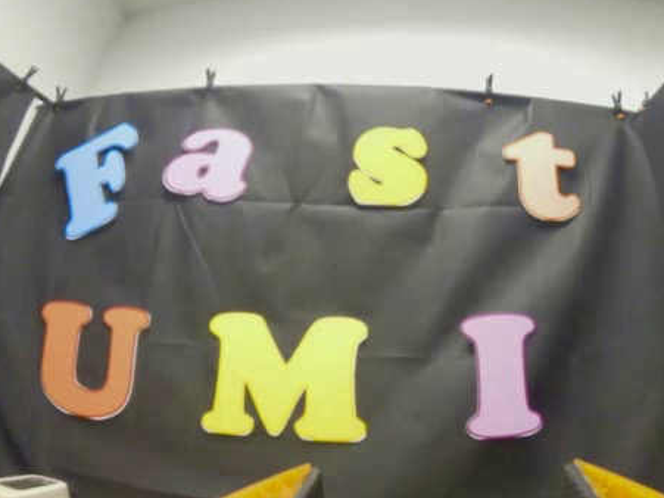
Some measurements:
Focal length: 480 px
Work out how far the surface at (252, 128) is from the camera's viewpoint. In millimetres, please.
1276 mm
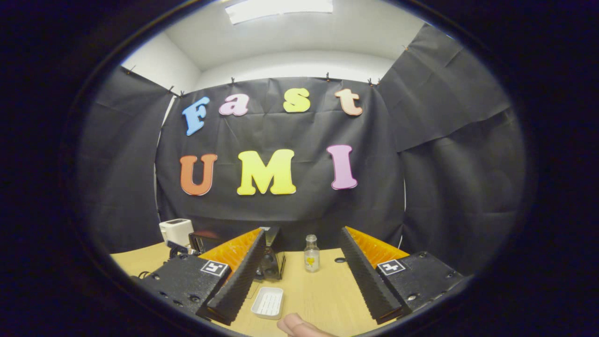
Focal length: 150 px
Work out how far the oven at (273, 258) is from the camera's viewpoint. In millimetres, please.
417 mm
